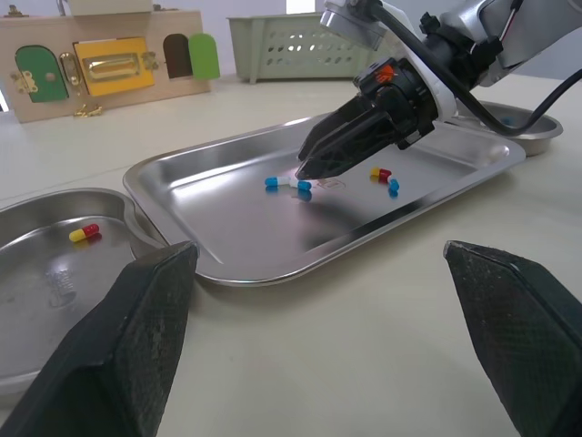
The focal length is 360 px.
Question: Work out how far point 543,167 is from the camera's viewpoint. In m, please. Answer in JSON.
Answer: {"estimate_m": 0.308}

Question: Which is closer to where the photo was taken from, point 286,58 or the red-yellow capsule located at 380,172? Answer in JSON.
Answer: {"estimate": "red-yellow capsule located at 380,172"}

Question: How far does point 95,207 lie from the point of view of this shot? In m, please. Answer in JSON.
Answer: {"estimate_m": 0.263}

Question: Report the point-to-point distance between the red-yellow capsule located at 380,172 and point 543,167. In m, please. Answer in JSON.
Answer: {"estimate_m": 0.142}

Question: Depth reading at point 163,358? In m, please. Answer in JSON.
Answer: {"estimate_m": 0.074}

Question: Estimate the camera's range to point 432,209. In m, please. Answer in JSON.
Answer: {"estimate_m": 0.256}

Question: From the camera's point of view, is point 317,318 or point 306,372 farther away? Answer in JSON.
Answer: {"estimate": "point 317,318"}

